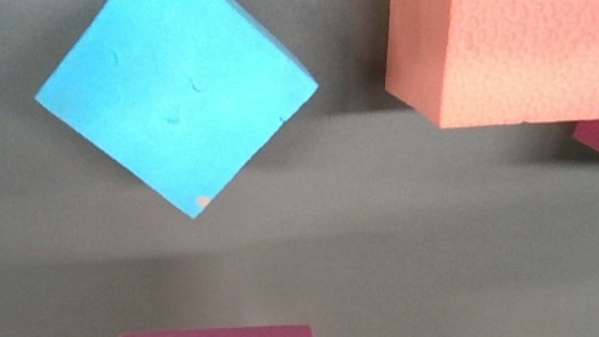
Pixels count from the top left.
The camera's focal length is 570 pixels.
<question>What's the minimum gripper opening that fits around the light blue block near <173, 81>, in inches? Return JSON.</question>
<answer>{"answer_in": 2.3}</answer>
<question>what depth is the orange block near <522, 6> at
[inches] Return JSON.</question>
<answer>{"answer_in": 6.2}</answer>
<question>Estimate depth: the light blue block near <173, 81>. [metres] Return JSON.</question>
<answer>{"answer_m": 0.165}</answer>
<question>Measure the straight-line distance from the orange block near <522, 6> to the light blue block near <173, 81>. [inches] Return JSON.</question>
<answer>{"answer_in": 4.0}</answer>
